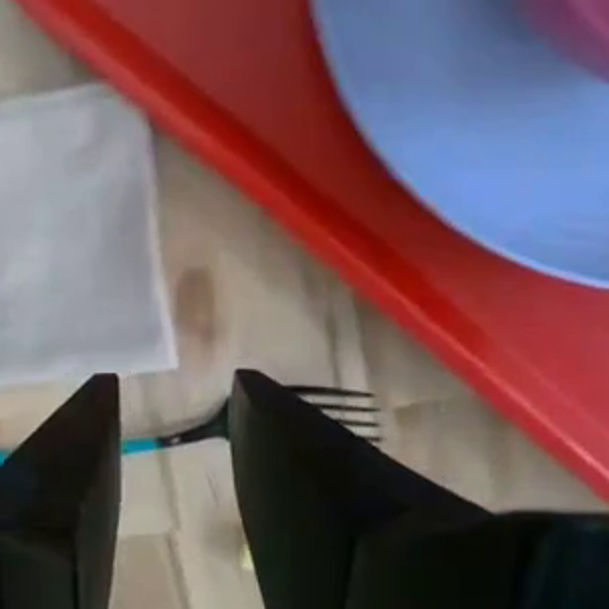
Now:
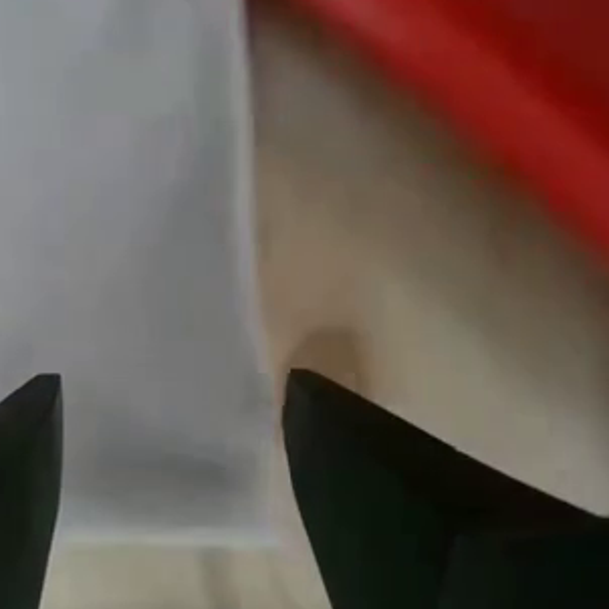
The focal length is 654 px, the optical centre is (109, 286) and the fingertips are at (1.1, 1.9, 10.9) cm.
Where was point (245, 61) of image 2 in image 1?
[151, 163]
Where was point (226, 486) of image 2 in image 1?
[148, 343]
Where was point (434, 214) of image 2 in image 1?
[237, 217]
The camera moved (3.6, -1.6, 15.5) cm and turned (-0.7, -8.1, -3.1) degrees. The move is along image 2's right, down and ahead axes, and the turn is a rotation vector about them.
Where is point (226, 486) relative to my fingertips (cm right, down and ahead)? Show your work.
In image 1: (148, 343)
Lens distortion: small
Corrected for the turn = (148, 343) rotated by (0.7, 8.1, 3.1) degrees = (239, 341)
Parallax in y = 341 - 486 = -145 px
Pixels from centre = 341 - 286 = 55 px
Depth = (focal length * move down - pixels from centre * move ahead) / parallax = (654 * (-1.6) - 55 * 15.5) / (-145) = (-1046.4 - 852.5) / (-145) = -1898.9 / (-145) = 13.1 cm
Right of the camera = (x - centre x) * depth / focal length = (226 - 109) * 13.1 / 654 = 2.3 cm
Down from the camera = (y - centre y) * depth / focal length = (486 - 286) * 13.1 / 654 = 4.0 cm
From the fingertips = (right, down, depth) - fingertips = (2.3, 4.0, 13.1) - (1.1, 1.9, 10.9) = (1.2, 2.1, 2.2) cm
If I closed now, would that point be between the fingertips? no
